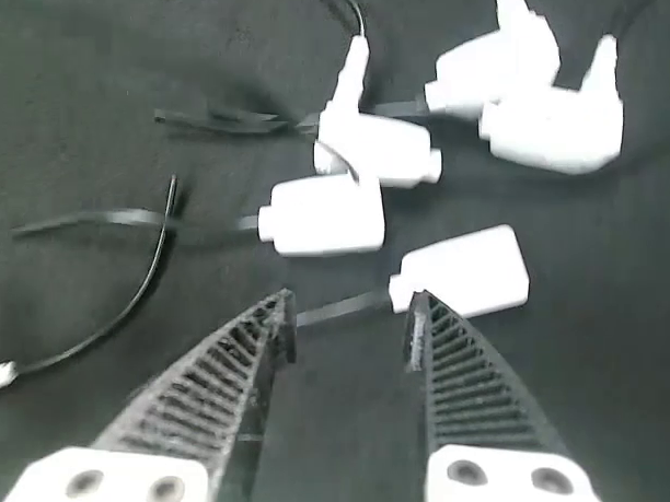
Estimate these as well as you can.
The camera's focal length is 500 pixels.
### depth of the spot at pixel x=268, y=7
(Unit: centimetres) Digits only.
25.0

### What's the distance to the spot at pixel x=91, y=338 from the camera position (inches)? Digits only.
9.2

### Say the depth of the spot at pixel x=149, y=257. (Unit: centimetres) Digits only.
23.8

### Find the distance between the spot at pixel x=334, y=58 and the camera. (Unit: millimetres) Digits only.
245

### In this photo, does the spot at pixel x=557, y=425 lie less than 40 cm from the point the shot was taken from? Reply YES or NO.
YES

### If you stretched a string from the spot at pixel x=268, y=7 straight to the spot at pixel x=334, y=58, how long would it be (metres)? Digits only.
0.044

